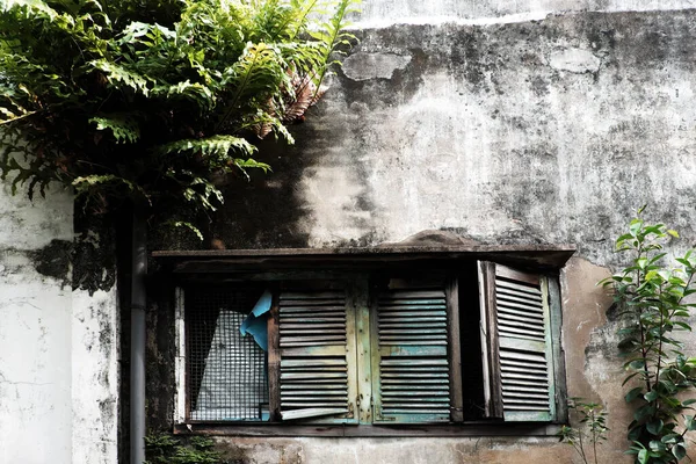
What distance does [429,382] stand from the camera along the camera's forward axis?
5684 millimetres

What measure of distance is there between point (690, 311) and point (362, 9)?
3.21 meters

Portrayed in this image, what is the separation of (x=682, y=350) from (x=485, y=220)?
1.62m

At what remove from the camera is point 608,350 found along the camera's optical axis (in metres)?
5.80

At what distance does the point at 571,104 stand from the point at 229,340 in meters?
3.00

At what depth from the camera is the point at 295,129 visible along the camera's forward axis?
6.16 meters

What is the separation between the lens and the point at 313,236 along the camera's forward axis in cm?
600

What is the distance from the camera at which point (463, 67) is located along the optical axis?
20.4 feet

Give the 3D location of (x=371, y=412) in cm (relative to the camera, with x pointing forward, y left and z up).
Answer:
(571, -16, -122)

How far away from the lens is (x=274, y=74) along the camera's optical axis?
520cm

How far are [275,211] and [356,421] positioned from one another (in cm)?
158

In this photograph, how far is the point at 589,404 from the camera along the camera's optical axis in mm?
5652

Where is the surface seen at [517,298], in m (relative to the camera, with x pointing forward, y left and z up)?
(5.71, -1.15, -0.45)

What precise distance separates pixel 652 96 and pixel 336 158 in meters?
2.35

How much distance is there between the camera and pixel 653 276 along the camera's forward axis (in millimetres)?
5512

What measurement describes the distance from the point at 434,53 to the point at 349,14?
2.33ft

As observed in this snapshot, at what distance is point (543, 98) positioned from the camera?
616 cm

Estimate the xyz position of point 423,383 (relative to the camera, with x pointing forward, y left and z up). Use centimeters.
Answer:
(569, -51, -102)
